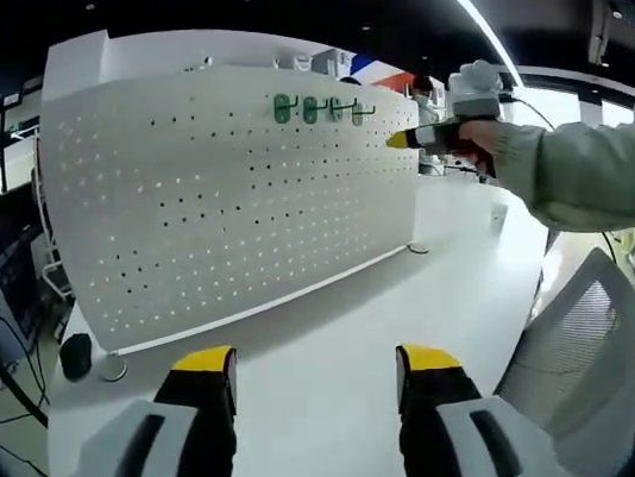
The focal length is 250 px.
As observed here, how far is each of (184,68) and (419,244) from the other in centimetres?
284.7

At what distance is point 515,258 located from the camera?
51.8 cm

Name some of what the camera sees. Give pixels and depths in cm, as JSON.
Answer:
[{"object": "desk", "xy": [321, 321], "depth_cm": 38.1}]

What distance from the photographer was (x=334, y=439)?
7.68 inches

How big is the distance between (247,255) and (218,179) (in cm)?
12.2

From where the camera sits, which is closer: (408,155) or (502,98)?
(502,98)

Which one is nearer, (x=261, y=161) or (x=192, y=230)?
(x=192, y=230)

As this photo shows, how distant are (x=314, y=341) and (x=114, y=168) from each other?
35.1 cm

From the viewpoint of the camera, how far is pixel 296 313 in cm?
40.1

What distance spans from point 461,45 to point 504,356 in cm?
462.1

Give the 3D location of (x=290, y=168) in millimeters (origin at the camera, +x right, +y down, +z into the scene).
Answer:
(-40, -105, 367)

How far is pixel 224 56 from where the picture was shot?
7.146ft

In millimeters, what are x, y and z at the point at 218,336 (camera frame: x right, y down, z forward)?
(-150, 150, 343)

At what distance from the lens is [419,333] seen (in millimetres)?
337

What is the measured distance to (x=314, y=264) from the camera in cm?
45.2

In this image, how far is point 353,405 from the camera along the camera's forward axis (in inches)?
9.31

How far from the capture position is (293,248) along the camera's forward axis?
16.23 inches

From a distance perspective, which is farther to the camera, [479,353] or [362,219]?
[362,219]
